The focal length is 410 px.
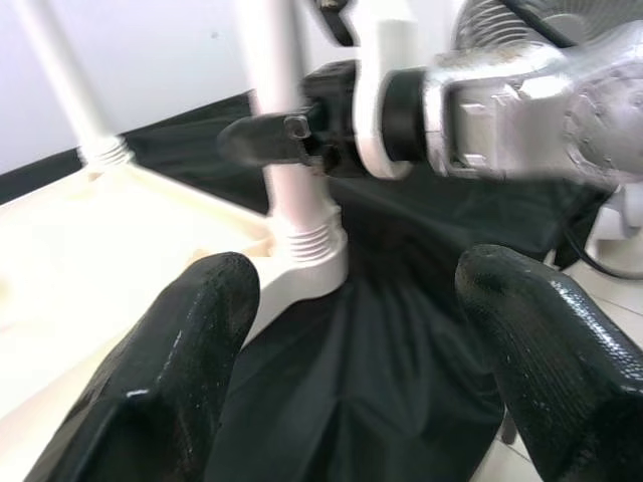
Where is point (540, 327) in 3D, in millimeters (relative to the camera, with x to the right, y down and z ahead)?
(36, 15, 67)

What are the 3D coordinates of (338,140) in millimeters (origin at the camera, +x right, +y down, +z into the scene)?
(6, -47, 192)

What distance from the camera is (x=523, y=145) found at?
162 millimetres

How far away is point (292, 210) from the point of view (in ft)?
0.861

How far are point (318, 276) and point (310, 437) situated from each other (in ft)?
0.351

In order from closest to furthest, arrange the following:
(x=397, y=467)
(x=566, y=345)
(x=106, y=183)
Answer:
1. (x=566, y=345)
2. (x=397, y=467)
3. (x=106, y=183)

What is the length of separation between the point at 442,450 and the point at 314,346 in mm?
101

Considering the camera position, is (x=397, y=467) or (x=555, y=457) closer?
(x=555, y=457)

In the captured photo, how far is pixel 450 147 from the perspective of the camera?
0.576 ft

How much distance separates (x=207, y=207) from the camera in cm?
37.4

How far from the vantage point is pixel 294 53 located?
0.199m

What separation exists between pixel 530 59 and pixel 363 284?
200mm

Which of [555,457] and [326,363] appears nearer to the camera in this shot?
[555,457]

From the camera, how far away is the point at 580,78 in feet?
0.490

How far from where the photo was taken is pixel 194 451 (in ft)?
0.210

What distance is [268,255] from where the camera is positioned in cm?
31.2

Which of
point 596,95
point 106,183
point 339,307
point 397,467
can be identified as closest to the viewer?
point 596,95

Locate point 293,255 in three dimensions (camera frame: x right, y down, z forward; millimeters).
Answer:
(-22, 11, 281)

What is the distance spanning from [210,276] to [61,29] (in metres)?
0.437

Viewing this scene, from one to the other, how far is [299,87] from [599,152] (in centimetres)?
13.4

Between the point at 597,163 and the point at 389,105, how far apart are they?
3.34 inches

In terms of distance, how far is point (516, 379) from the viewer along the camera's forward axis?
0.243 feet
